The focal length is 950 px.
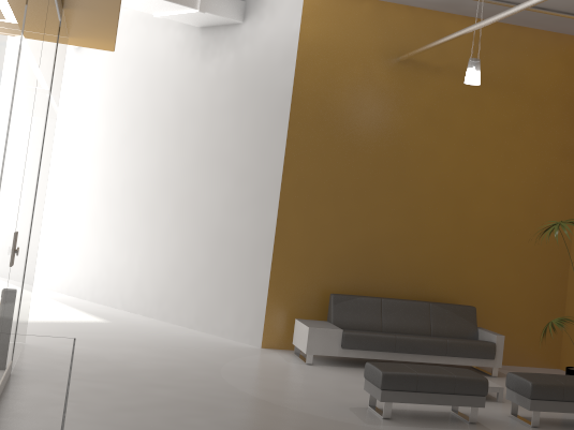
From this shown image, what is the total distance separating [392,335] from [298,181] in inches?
88.3

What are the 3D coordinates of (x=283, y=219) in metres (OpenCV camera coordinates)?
(-0.03, 0.05, 11.83)

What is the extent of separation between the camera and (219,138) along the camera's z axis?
42.1 feet

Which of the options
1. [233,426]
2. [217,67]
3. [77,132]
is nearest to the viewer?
[233,426]

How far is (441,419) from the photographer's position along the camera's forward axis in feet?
28.1

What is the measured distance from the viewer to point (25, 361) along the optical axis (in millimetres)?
9418

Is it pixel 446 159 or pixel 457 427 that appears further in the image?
pixel 446 159

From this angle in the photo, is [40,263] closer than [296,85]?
No

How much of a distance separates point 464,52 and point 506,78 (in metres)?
0.70

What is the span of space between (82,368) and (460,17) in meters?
6.46

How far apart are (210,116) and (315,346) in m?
3.80

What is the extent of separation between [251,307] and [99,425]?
16.1 feet

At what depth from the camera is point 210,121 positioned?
1301 cm

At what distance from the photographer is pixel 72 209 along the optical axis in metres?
15.5

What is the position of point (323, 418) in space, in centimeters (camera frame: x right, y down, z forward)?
(31, 170, 814)

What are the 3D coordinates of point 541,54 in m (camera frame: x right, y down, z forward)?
(3.41, -2.16, 12.43)

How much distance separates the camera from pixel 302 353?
11.7 meters

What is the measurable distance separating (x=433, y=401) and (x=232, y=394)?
1821mm

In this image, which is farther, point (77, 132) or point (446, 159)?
point (77, 132)

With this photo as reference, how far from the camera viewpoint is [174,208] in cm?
1346

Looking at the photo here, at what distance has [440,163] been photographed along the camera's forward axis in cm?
1220

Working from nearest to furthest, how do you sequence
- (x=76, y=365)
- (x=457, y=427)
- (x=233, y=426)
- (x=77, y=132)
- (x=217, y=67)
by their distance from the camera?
(x=233, y=426) < (x=457, y=427) < (x=76, y=365) < (x=217, y=67) < (x=77, y=132)

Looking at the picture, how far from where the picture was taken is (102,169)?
14979 millimetres
